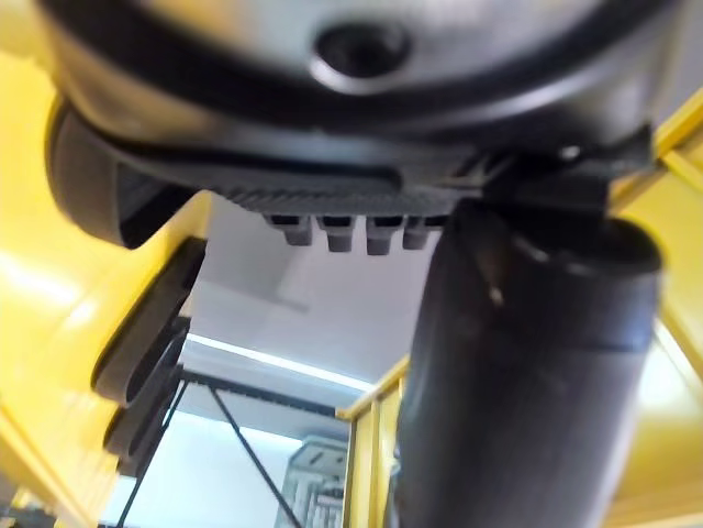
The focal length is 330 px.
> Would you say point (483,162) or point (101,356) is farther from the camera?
point (101,356)
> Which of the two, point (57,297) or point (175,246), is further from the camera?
point (175,246)
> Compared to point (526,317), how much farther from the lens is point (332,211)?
28 millimeters
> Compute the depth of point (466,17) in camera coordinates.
39 millimeters
